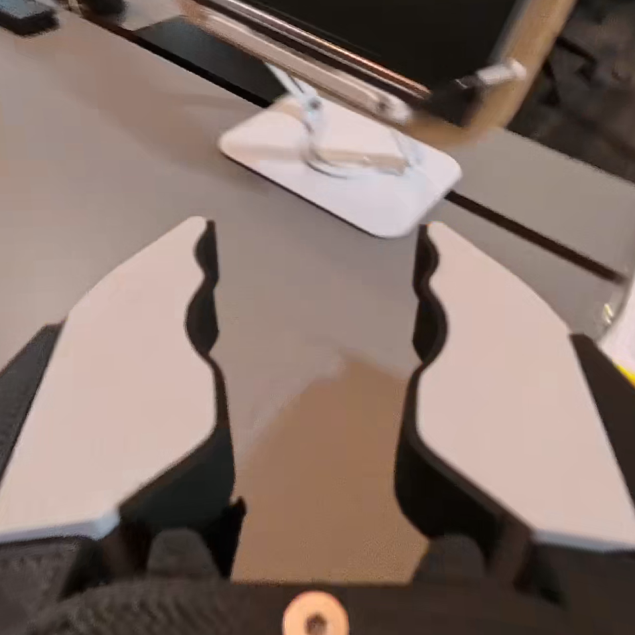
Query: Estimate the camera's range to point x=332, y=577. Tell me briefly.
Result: Close to 31.6cm.
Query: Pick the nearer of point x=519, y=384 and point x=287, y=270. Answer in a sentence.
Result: Point x=519, y=384 is in front.
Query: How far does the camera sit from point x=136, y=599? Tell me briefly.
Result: 5.6cm or so.
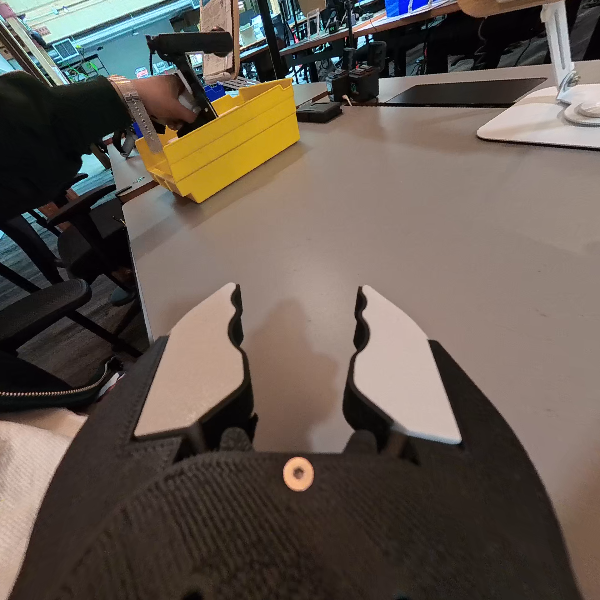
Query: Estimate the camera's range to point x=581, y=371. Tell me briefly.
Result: Close to 14.4cm.
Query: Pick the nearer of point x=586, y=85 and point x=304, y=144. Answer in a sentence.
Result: Point x=586, y=85 is in front.
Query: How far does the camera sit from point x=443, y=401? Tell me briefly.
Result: 7.0cm or so.
